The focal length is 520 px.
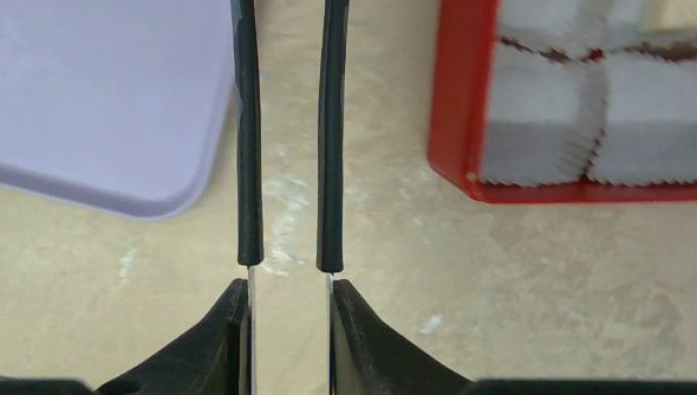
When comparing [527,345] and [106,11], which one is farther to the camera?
[527,345]

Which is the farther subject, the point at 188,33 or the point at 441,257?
the point at 441,257

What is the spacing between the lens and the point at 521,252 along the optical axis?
0.318m

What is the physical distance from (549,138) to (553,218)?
0.163ft

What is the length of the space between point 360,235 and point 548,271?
0.120 meters

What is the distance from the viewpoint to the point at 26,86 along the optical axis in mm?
245

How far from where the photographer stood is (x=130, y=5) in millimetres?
244

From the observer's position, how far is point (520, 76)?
284 millimetres

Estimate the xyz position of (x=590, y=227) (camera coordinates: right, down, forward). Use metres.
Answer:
(0.144, 0.019, 0.321)

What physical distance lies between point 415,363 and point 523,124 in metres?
0.232

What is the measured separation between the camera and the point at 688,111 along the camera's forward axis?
11.67 inches

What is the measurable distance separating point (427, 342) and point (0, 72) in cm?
28.2

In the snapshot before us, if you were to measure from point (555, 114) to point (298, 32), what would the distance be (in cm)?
14.5

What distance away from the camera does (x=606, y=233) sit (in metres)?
0.324

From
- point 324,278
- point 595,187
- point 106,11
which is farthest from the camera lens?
point 324,278

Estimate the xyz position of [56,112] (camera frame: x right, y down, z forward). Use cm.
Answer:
(-14.9, -4.3, 25.1)

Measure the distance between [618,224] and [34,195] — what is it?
1.092 ft

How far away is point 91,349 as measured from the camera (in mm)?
290

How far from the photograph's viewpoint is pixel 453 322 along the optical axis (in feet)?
1.062

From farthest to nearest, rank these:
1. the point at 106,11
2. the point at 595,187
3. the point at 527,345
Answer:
1. the point at 527,345
2. the point at 595,187
3. the point at 106,11

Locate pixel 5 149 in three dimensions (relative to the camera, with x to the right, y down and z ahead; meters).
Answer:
(-0.178, -0.025, 0.251)

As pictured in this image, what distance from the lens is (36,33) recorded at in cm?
24.0

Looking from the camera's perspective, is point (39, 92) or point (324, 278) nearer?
point (39, 92)
